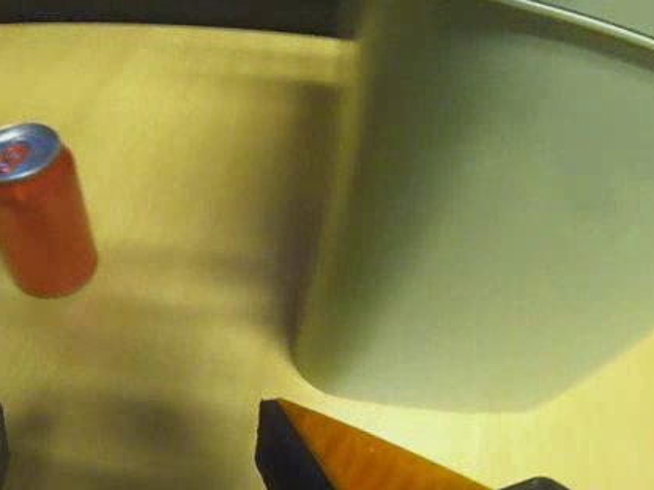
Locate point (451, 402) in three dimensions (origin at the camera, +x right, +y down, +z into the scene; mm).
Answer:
(79, 99, 275)

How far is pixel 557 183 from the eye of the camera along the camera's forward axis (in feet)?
0.462

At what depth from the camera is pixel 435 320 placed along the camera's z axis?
20.5cm

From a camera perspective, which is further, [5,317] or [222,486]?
[5,317]

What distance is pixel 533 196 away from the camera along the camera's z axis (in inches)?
5.75

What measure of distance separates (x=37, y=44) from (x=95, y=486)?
57.3cm

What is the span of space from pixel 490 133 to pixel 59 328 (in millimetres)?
270

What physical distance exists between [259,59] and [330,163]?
199mm

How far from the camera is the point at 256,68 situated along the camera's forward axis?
1.690ft

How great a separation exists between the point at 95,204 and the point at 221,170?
0.351 feet

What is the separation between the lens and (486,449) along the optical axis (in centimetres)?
26.9

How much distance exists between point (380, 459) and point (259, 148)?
13.80 inches

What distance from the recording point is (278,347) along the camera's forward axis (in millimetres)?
299

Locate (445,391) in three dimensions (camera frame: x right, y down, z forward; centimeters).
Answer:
(7.0, 8.8, 26.2)

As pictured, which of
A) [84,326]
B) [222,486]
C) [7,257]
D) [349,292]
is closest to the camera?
[349,292]

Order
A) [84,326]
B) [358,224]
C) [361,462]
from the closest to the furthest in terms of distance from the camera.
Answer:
[361,462], [358,224], [84,326]

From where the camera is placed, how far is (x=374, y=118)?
0.149 m

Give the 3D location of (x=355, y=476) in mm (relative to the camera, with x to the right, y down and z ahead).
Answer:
(12, 62, 112)

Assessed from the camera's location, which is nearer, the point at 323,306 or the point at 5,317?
the point at 323,306

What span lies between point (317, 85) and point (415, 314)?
37.3 cm

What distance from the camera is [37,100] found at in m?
0.431

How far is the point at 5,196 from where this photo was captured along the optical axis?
0.217 m

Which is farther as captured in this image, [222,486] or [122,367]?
[122,367]
